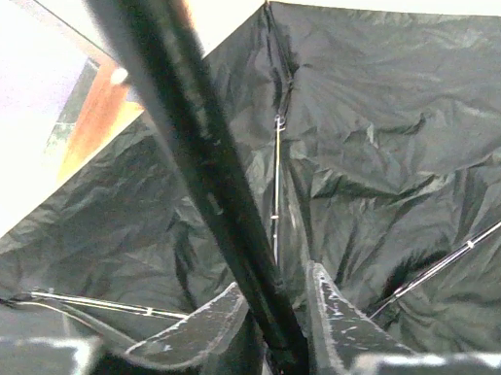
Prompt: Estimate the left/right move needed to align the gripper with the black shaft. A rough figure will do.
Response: Left by 1 cm

